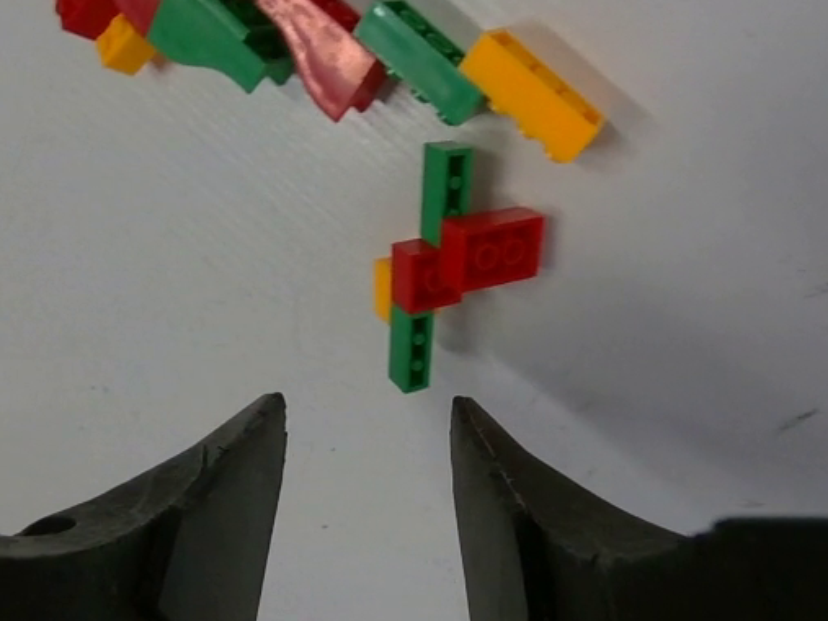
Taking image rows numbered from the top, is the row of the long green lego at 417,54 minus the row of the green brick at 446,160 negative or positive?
negative
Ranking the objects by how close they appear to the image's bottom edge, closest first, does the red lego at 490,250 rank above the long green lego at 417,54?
yes
